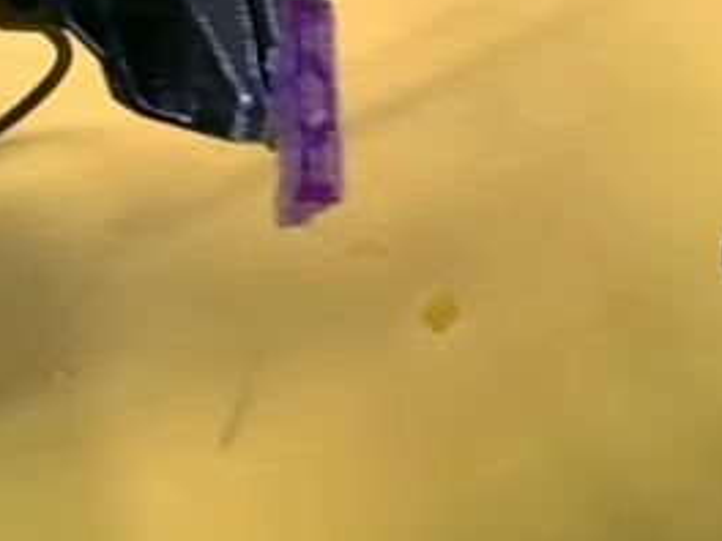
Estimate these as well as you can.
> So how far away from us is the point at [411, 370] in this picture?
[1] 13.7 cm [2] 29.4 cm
2
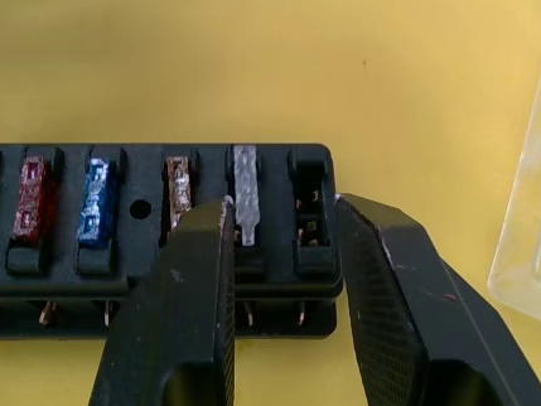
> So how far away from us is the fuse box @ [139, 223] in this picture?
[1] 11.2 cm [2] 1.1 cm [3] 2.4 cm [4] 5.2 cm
1
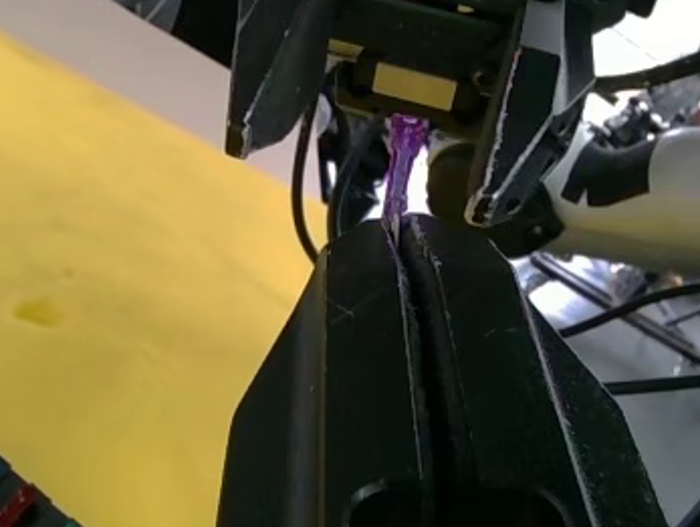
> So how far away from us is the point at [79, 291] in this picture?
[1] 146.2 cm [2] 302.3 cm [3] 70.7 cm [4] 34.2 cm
4
